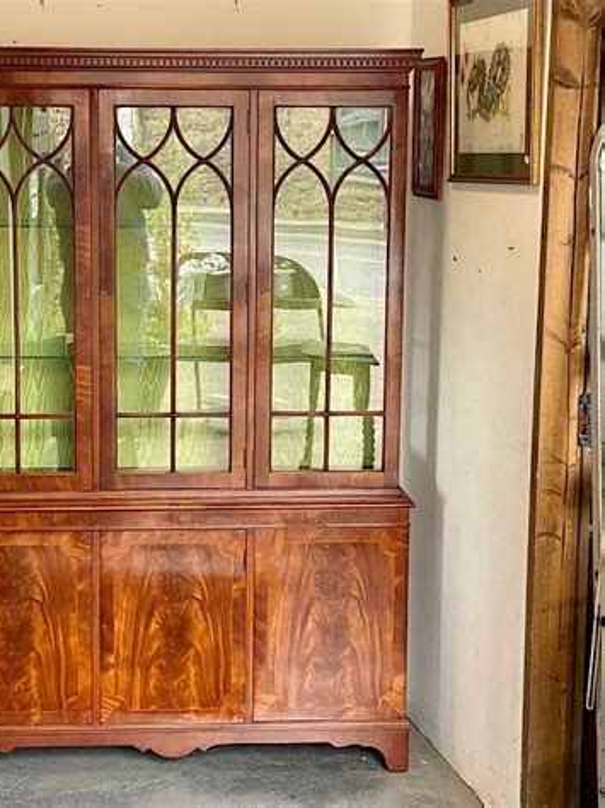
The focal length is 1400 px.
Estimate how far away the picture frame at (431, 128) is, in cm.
384.8
